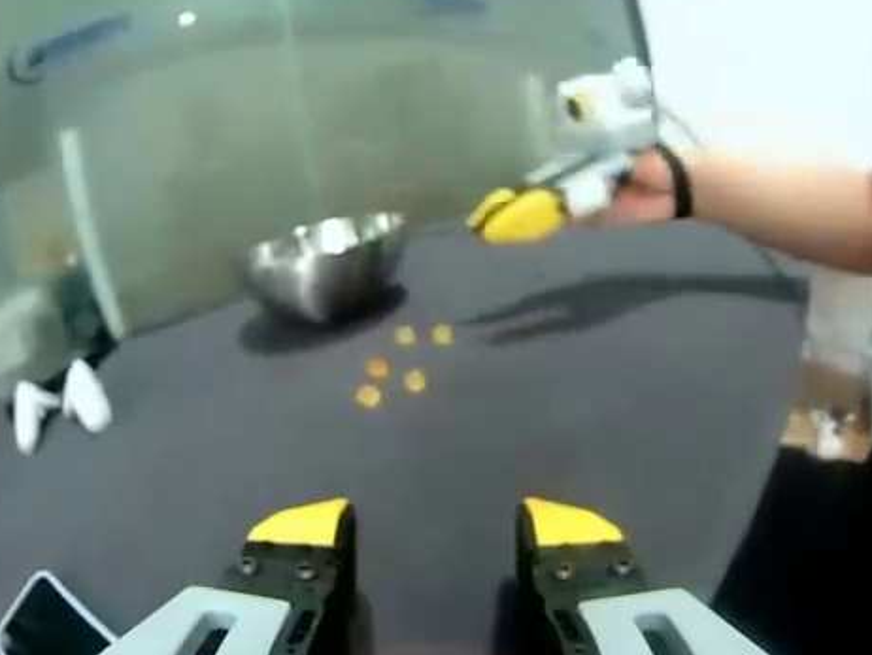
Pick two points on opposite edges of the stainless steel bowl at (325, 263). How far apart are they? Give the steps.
Real size ≈ 16.5 cm
Opposite edges: (257, 299), (405, 236)
Size in the image = √((405 − 257)² + (299 − 236)²) = 161 px
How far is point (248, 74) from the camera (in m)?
0.544
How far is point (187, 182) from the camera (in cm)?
54.6
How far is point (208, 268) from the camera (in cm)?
61.2
